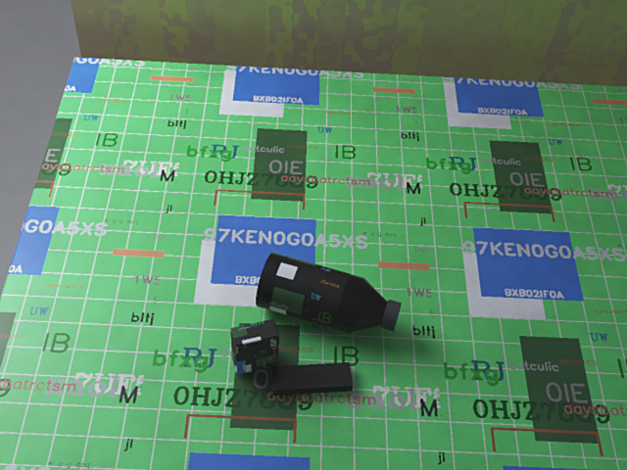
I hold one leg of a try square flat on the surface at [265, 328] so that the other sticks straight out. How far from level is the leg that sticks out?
90 degrees.
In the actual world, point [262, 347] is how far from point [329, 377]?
2.9 inches.
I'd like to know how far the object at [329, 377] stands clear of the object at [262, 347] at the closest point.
0.2 inches.
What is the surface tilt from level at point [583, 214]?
0 degrees.
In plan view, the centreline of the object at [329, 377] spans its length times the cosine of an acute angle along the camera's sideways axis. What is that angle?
5 degrees.
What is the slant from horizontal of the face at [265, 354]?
90 degrees.
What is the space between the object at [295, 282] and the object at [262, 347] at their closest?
1.1 inches.
